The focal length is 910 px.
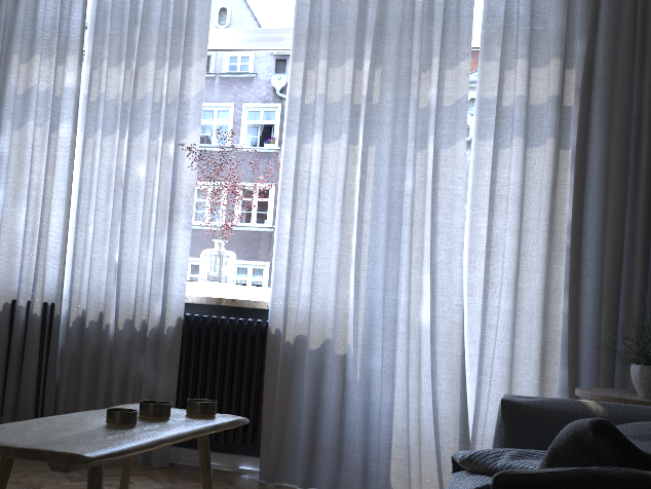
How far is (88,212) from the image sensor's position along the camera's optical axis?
4.54 meters

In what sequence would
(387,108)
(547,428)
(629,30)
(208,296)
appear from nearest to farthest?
(547,428)
(629,30)
(387,108)
(208,296)

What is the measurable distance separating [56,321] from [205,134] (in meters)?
1.24

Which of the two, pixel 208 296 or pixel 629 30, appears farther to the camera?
pixel 208 296

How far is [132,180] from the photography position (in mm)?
4464

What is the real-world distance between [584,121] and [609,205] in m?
0.37

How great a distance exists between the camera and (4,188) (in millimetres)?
4726

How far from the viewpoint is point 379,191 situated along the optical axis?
415 centimetres

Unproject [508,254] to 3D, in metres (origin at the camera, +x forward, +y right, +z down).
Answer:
(3.99, 0.80, 0.04)

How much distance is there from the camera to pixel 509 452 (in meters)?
2.41

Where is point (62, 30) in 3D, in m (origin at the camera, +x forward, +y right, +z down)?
(4.66, -1.35, -1.10)

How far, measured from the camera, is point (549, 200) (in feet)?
13.0

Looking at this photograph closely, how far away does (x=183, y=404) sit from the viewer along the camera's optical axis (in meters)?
4.39

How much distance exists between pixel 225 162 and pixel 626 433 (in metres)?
3.72

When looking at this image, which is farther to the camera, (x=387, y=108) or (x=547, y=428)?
(x=387, y=108)

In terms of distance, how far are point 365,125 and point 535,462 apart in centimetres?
221

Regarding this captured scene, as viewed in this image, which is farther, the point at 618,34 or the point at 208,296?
the point at 208,296

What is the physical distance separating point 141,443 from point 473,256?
8.44 feet

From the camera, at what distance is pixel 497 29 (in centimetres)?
409

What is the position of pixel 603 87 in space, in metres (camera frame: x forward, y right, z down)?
(3.95, 1.19, -0.67)

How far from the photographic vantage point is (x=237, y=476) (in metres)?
4.28

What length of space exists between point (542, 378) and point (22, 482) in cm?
223

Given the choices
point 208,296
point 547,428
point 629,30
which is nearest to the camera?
point 547,428
